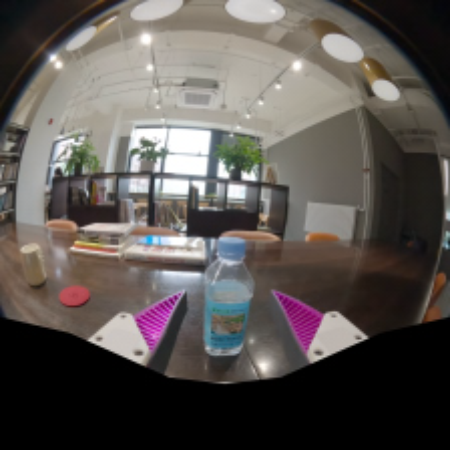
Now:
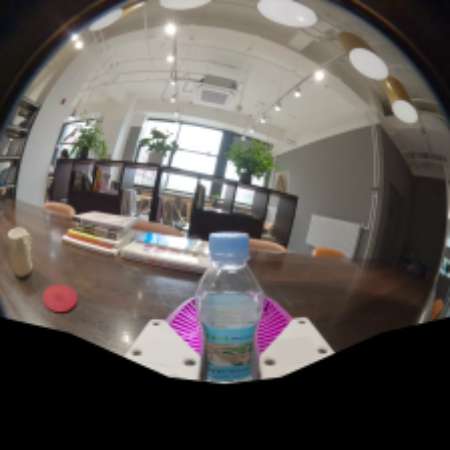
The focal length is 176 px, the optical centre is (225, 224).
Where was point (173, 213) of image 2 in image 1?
[170, 217]
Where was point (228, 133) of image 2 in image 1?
[216, 132]
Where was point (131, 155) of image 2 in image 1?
[123, 165]
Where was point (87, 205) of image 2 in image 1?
[87, 219]
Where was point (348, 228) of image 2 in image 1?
[344, 211]
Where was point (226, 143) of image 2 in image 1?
[215, 142]
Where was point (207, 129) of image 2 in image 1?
[195, 130]
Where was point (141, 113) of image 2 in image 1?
[128, 122]
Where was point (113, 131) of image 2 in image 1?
[103, 144]
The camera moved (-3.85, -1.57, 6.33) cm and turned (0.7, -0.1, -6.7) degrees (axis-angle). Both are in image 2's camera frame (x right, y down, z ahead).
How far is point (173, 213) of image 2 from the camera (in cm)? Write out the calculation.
Same point in image 1: (170, 217)
Lens distortion: small
Without the rotation = (170, 217) rotated by (-0.7, 0.1, 6.7) degrees = (171, 213)
Shift in x = 171 - 173 = -2 px, too small to triangulate
Depth ≈ 170.5 cm
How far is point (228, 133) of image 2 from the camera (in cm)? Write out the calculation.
Same point in image 1: (216, 132)
Lens distortion: too large to triangulate
Depth ≈ 591.0 cm
